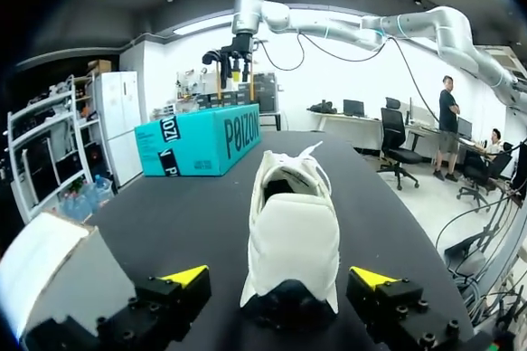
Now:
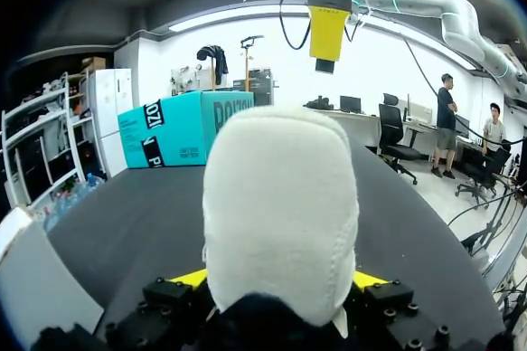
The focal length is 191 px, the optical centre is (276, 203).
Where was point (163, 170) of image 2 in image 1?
[179, 179]
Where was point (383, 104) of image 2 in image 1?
[386, 108]
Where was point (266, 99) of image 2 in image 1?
[270, 102]
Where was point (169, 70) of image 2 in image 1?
[174, 72]
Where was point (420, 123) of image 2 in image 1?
[423, 126]
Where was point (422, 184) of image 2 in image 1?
[424, 188]
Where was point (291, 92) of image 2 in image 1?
[295, 96]
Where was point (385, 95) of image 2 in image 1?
[387, 99]
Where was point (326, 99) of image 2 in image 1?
[330, 103]
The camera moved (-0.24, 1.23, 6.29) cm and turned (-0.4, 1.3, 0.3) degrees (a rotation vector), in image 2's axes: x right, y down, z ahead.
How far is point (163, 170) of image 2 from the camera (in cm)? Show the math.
Match in image 1: (179, 179)
Lens distortion: too large to triangulate
Estimated depth ≈ 37.4 cm
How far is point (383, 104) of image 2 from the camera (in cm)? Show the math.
Match in image 1: (386, 108)
Lens distortion: too large to triangulate
Estimated depth ≈ 194.0 cm
